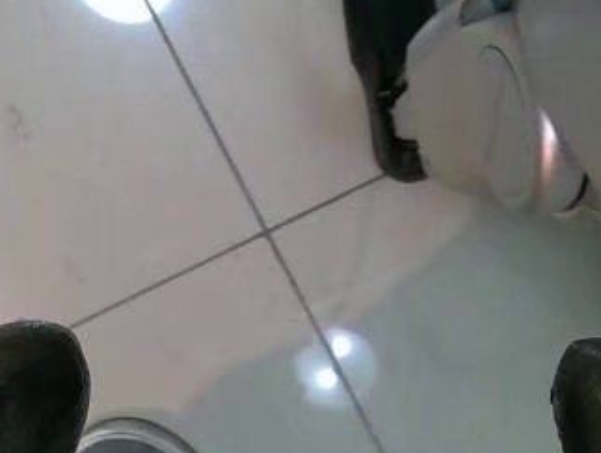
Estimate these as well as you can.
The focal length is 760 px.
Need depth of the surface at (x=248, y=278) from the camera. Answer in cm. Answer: Close to 65 centimeters.
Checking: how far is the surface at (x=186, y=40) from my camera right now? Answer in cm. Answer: The camera is 60 centimeters from the surface at (x=186, y=40).
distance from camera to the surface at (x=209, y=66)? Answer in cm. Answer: Somewhere near 60 centimeters.
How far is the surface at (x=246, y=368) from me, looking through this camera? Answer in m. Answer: Roughly 0.67 meters.
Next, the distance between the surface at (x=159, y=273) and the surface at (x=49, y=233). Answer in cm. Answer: Roughly 10 centimeters in a straight line.
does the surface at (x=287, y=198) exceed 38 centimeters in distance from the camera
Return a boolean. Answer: true
